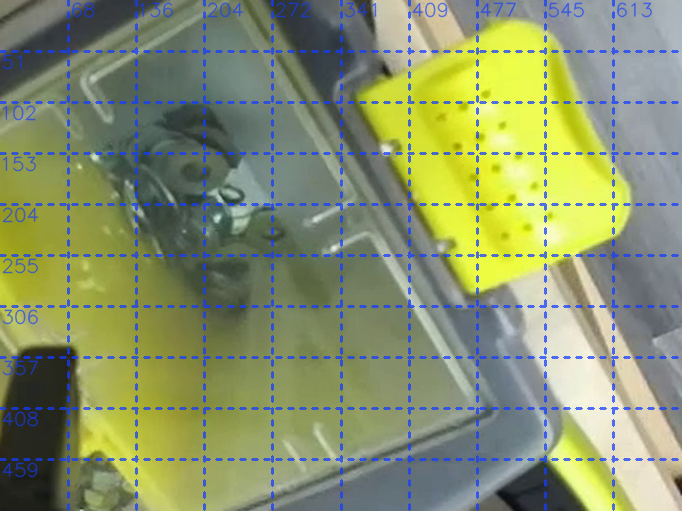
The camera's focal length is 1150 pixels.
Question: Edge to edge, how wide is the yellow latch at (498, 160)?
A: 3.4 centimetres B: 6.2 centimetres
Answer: A: 3.4 centimetres

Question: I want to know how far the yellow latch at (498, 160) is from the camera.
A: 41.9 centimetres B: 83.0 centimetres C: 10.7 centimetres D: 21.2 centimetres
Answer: D: 21.2 centimetres

